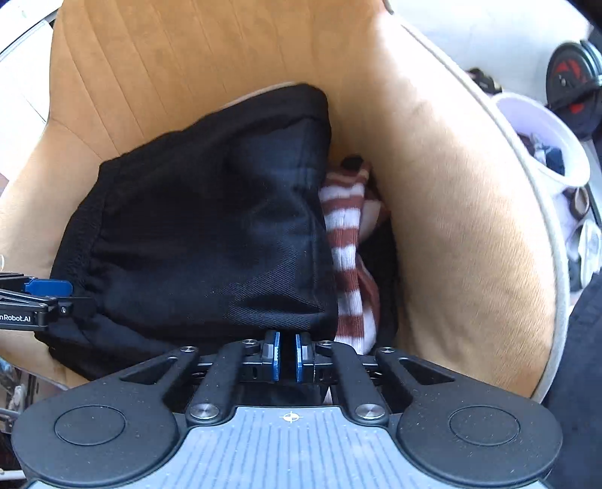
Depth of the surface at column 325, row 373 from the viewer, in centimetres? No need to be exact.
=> 9 centimetres
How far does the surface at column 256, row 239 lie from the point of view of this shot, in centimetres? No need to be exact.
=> 14 centimetres
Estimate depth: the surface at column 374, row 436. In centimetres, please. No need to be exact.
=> 5 centimetres
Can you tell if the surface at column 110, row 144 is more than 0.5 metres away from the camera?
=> no
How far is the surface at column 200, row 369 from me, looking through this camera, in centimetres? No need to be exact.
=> 8 centimetres
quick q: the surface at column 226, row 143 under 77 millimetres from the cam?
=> no
